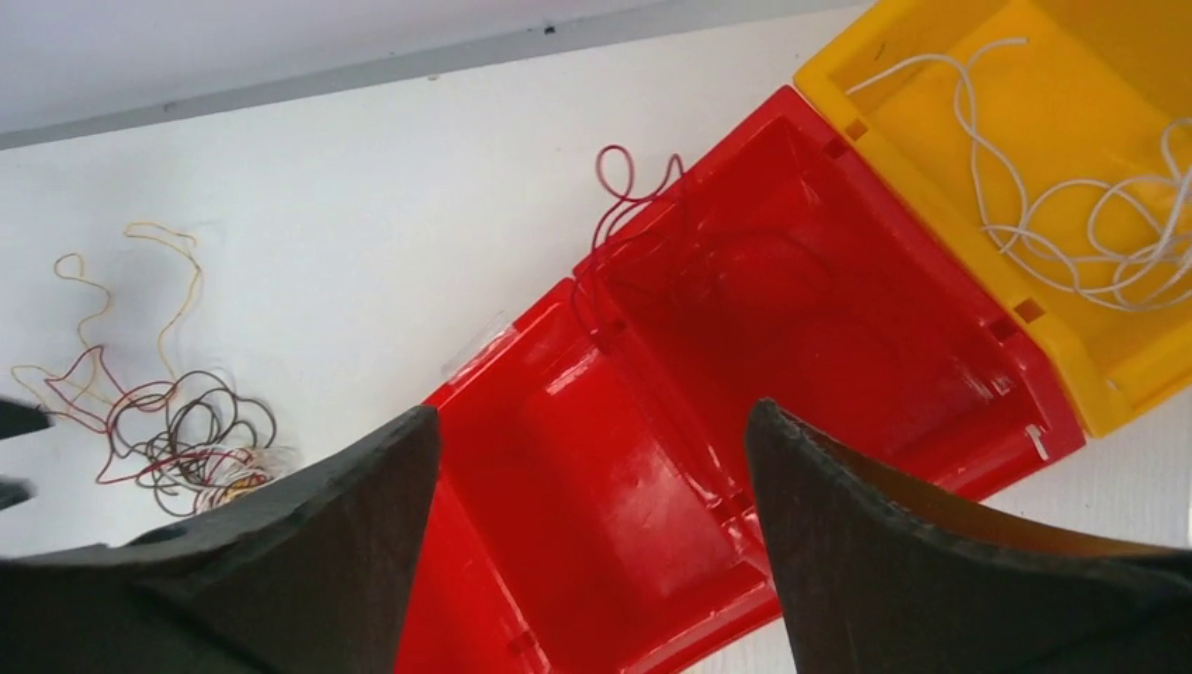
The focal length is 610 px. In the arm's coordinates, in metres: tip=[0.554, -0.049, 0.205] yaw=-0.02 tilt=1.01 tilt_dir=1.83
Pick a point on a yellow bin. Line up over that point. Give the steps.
Yellow bin: pixel (1085, 90)
Where the gripper would land: (709, 403)
Error right in the image ≈ 0.153 m
Error up in the image ≈ 0.133 m
Image right, in the arm's axes = (cos(yaw), sin(yaw)) = (cos(-0.02), sin(-0.02)) = (1.000, -0.020)
Image up, in the arm's axes = (-sin(yaw), cos(yaw)) = (0.020, 1.000)
Move = error right × image right + error up × image up = 0.153 × (1.000, -0.020) + 0.133 × (0.020, 1.000) = (0.156, 0.130) m
New position = tip + move = (0.554, -0.049) + (0.156, 0.130) = (0.710, 0.081) m
Distance to move = √(0.156² + 0.130²) = 0.203 m
Already lined up (within 0.02 m)? 0.203 ≥ 0.02, so no
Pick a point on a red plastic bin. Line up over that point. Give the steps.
Red plastic bin: pixel (776, 291)
Where the gripper would land: (709, 403)
Error right in the image ≈ 0.021 m
Error up in the image ≈ 0.055 m
Image right, in the arm's axes = (cos(yaw), sin(yaw)) = (cos(-0.02), sin(-0.02)) = (1.000, -0.020)
Image up, in the arm's axes = (-sin(yaw), cos(yaw)) = (0.020, 1.000)
Move = error right × image right + error up × image up = 0.021 × (1.000, -0.020) + 0.055 × (0.020, 1.000) = (0.022, 0.055) m
New position = tip + move = (0.554, -0.049) + (0.022, 0.055) = (0.576, 0.006) m
Distance to move = √(0.022² + 0.055²) = 0.059 m
Already lined up (within 0.02 m)? 0.059 ≥ 0.02, so no
